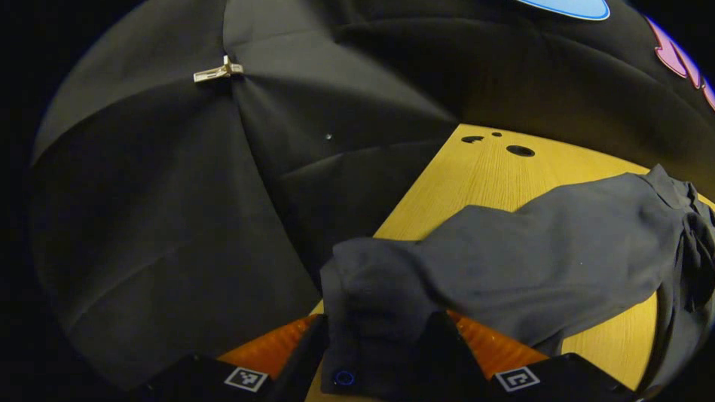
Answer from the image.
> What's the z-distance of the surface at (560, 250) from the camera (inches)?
6.0 inches.
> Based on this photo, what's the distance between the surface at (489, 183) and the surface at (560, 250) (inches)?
5.8 inches.
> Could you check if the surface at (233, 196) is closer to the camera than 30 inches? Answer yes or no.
Yes.
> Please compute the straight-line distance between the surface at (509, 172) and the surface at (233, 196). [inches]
19.3 inches.
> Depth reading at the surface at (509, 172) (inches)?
11.6 inches.
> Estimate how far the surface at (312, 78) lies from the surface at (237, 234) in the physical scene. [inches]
15.4 inches.
